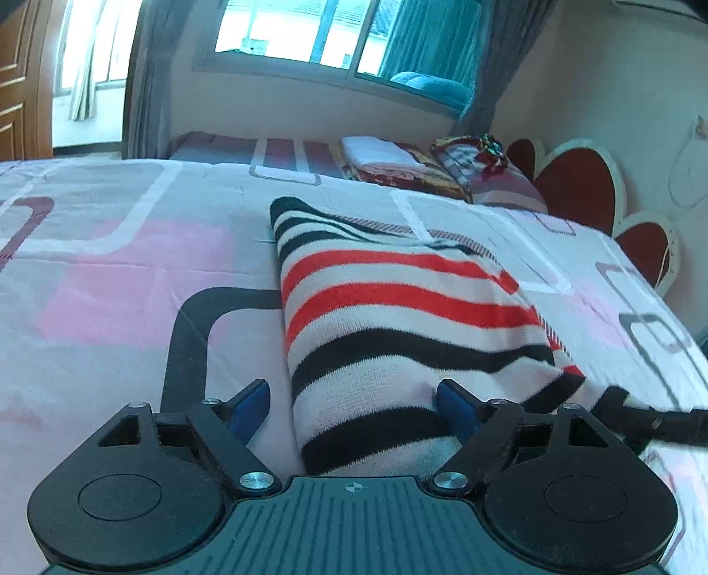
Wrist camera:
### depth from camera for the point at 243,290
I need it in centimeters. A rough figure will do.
24 cm

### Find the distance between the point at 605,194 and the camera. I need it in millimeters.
1224 mm

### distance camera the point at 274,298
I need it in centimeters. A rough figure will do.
24 cm

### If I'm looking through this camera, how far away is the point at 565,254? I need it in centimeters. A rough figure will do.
51 cm

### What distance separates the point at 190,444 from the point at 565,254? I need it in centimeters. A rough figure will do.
62 cm

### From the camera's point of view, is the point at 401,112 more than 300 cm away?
nope

